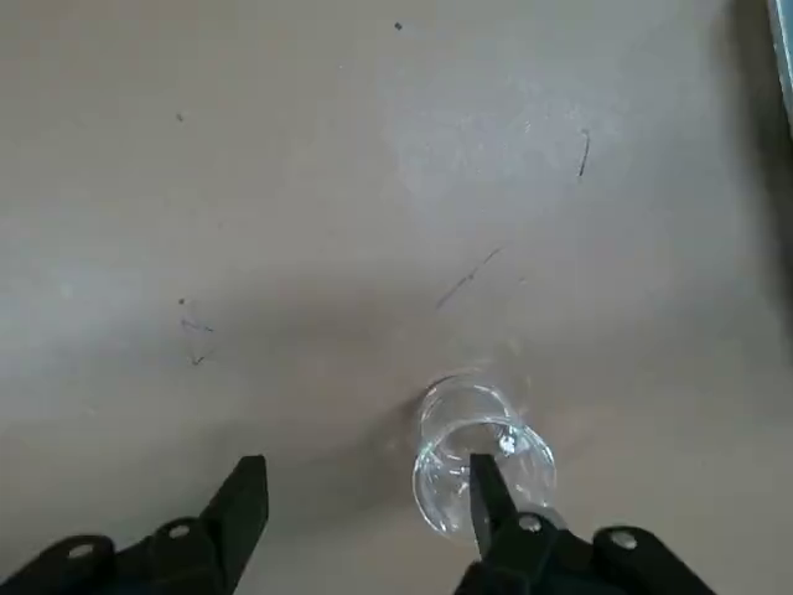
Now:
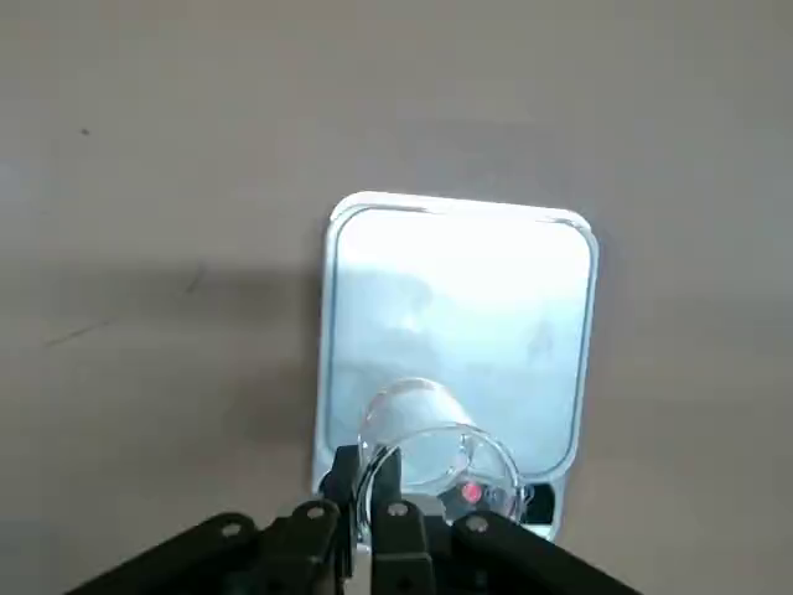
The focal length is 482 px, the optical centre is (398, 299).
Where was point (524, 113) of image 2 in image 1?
out of view
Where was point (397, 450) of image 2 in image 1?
on the gripper
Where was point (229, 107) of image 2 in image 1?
out of view
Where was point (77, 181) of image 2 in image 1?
[412, 92]
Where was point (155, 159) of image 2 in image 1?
[493, 26]
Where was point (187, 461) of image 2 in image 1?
[644, 385]
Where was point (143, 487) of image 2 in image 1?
[601, 435]
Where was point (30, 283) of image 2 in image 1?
[398, 238]
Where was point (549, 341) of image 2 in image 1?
out of view
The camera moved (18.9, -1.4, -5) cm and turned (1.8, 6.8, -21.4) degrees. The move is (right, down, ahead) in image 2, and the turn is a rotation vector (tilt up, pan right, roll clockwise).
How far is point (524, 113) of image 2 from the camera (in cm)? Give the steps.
Match in image 1: out of view, so can't triangulate
Estimated depth ~ 27.4 cm
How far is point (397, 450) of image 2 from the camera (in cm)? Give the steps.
Match in image 1: it moves with the camera, so can't triangulate
Estimated depth ~ 14.7 cm
